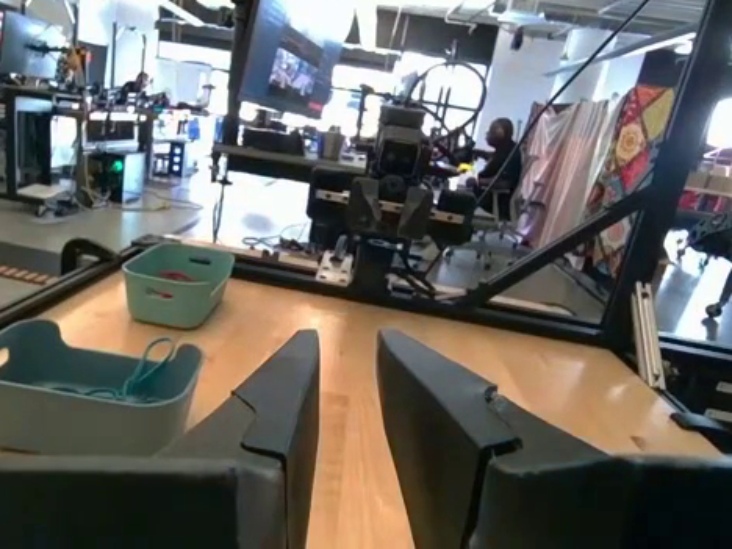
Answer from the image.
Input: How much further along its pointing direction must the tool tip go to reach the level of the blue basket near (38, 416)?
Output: 17.6 cm
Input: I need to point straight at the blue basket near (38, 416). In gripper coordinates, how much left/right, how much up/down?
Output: left 18.0 cm / down 14.2 cm
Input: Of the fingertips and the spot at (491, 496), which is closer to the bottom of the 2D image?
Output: the spot at (491, 496)
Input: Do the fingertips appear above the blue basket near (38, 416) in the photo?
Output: yes
